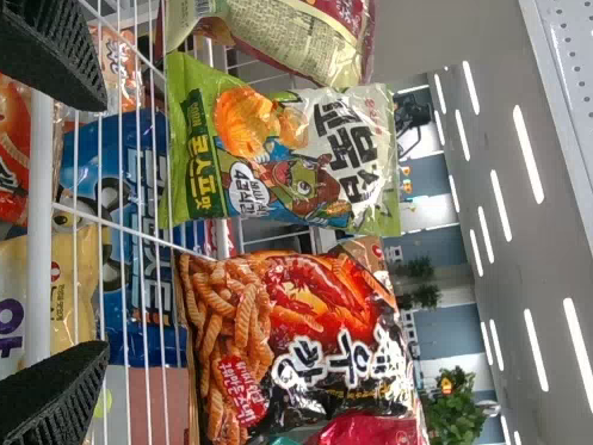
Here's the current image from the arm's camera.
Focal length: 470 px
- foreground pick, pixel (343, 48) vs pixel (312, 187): Pixel (312, 187).
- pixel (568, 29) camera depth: 44.4 cm.
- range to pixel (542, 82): 44.2 cm.
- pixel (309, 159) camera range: 44.5 cm.
